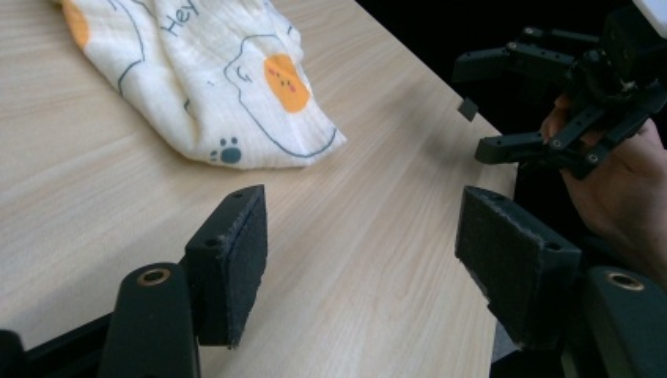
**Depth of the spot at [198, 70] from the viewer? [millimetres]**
178

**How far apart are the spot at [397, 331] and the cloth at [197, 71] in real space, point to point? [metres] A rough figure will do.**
0.17

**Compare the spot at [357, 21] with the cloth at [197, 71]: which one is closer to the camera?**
cloth at [197, 71]

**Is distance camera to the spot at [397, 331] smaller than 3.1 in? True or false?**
false

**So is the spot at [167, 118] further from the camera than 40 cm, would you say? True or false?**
false

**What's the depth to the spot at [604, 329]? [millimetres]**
54

